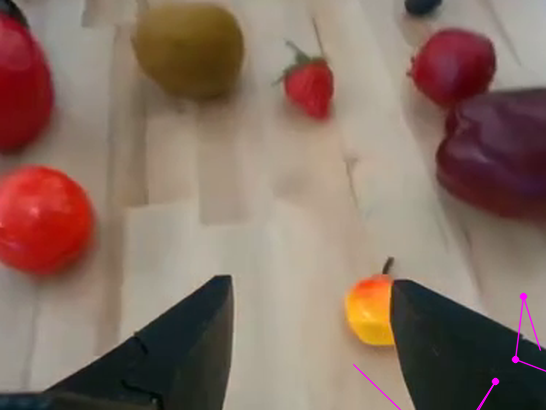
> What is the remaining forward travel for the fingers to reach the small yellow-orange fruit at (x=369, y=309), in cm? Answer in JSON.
{"estimate_cm": 8.4}
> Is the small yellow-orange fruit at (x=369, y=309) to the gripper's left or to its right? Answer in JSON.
{"estimate": "right"}
